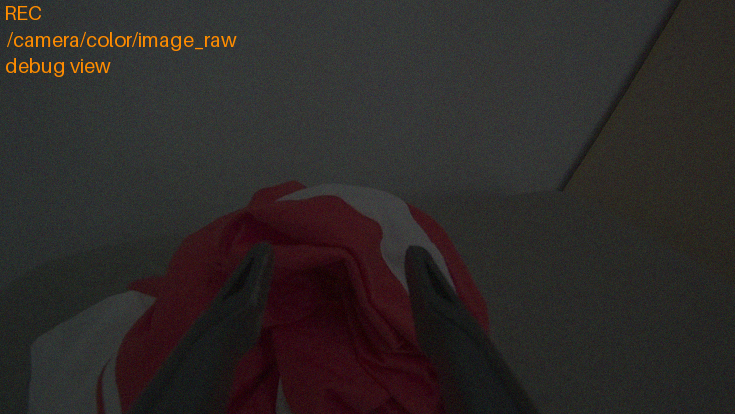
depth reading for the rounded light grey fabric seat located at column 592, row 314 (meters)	0.344
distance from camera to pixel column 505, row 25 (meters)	0.564
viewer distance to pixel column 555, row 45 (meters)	0.659
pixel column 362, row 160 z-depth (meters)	0.558
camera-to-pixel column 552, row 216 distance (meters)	0.553
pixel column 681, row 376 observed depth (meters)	0.299
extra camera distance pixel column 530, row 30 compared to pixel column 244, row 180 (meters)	0.140
